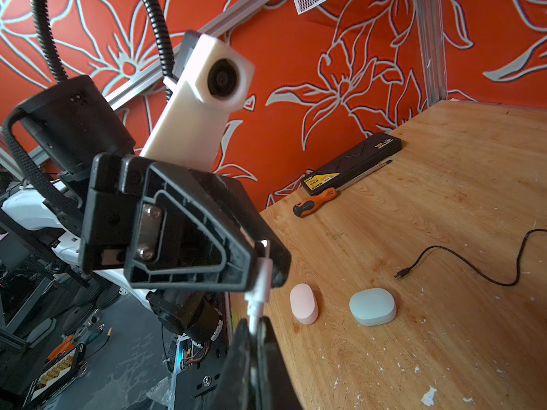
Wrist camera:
Q: in this photo, which way does the white plug have to slide to end up at the pale case located at (x=372, y=306): right or left?
A: Right.
Q: Which sideways move, left or right, gets the gripper away from the pink case located at (x=304, y=303)?
A: Left.
Q: Judging by depth from the camera, is the white plug farther or closer than the pale case located at (x=372, y=306)?
A: Closer.
Q: Would 420 millimetres of travel straight ahead put the fingertips further forward than the pink case located at (x=304, y=303)?
A: Yes.
